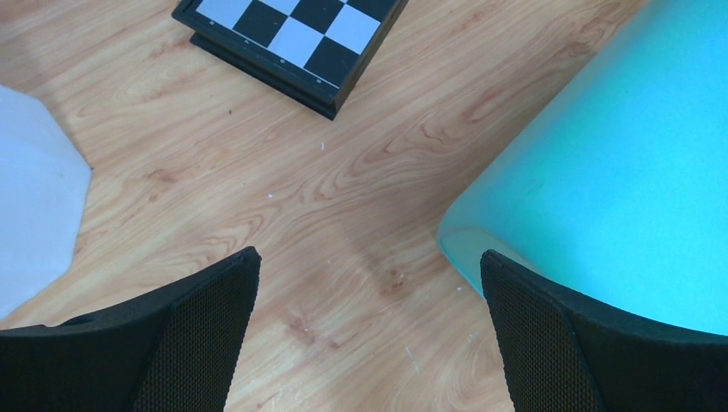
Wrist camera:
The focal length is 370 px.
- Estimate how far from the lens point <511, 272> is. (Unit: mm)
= 120
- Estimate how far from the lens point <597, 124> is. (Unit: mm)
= 165
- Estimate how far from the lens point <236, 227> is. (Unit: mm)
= 322
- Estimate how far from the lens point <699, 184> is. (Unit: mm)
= 145
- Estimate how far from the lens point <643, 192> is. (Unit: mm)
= 147
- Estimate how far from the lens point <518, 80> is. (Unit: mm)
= 355
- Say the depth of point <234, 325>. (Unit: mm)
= 124
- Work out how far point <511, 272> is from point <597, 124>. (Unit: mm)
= 93
